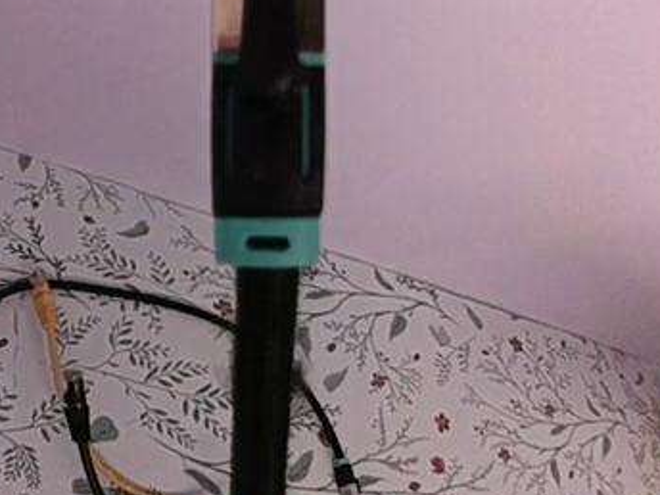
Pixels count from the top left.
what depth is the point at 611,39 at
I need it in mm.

399 mm

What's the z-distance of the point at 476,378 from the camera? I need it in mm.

596 mm

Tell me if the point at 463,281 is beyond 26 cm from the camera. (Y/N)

Y

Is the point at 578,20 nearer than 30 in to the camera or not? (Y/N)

Y

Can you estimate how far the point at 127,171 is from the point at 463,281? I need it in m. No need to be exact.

0.33 m

